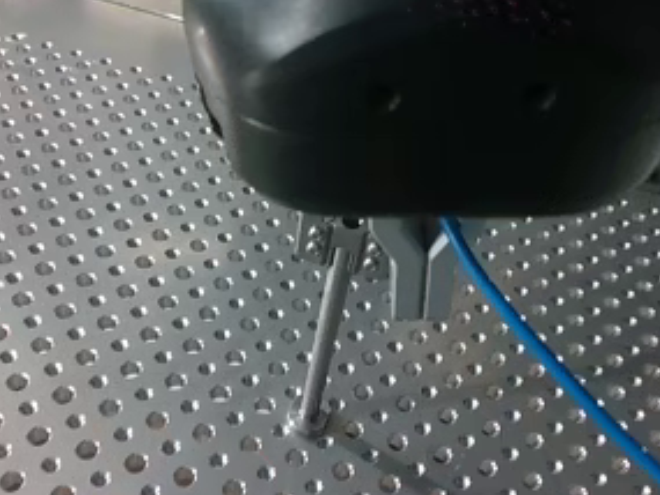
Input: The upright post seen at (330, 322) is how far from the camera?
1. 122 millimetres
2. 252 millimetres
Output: 2
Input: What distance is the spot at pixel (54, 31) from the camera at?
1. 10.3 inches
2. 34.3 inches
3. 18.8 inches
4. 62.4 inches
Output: 3
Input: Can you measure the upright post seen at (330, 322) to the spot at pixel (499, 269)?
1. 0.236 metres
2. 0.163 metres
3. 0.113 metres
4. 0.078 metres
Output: 2
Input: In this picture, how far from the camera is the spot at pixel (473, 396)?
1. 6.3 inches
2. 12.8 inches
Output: 2
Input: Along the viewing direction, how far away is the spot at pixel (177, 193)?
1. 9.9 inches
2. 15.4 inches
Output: 2
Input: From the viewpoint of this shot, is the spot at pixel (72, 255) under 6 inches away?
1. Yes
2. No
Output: 2
